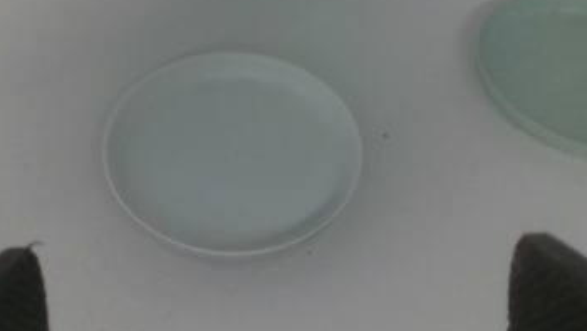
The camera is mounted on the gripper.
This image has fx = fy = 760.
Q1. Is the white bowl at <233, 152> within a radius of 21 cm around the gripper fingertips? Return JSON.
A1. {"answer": false}

